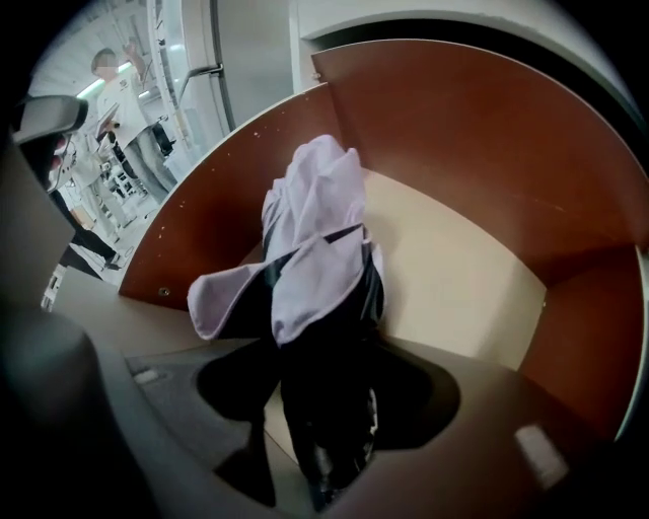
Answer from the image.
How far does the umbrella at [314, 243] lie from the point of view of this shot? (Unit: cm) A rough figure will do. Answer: It's roughly 7cm from the lens.
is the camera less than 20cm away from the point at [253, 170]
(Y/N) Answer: Y
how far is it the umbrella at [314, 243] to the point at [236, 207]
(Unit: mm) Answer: Straight line: 96mm.
